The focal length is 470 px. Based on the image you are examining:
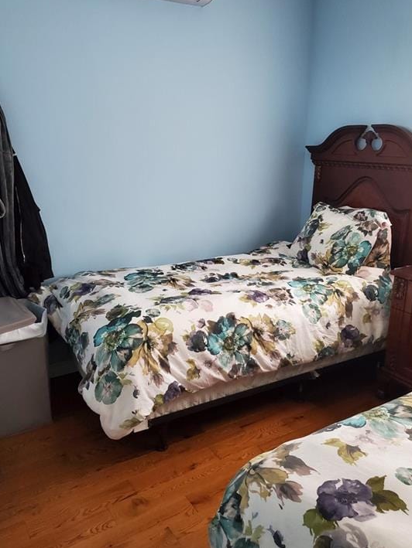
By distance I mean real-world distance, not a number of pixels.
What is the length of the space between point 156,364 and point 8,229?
1043 millimetres

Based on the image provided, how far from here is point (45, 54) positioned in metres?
2.39

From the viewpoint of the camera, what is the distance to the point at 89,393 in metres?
1.93

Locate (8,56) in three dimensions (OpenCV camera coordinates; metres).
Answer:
(-0.97, -1.07, 2.31)

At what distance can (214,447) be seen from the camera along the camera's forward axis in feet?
7.04

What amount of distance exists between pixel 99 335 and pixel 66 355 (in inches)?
35.2

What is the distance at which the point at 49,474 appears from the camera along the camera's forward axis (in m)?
1.94

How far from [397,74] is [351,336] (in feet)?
5.16

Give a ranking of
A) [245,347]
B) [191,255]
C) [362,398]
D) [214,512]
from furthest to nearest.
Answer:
[191,255]
[362,398]
[245,347]
[214,512]

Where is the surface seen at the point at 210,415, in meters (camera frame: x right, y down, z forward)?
(0.02, 0.71, 2.38)

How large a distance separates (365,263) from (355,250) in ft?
0.36

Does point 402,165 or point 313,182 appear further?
point 313,182

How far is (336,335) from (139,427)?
1.07 meters

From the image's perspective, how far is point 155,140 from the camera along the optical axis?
2.81 meters

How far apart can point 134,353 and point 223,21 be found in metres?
2.17

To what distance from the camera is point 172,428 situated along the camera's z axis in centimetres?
227

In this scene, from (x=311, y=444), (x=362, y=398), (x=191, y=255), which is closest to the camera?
(x=311, y=444)

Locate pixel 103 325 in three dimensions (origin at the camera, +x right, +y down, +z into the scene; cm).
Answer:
(-43, 22, 200)

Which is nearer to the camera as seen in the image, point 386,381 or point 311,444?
point 311,444

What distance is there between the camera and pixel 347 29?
9.91ft

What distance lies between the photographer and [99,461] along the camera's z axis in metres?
2.02

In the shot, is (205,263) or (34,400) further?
(205,263)

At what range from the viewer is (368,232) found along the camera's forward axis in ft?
8.79
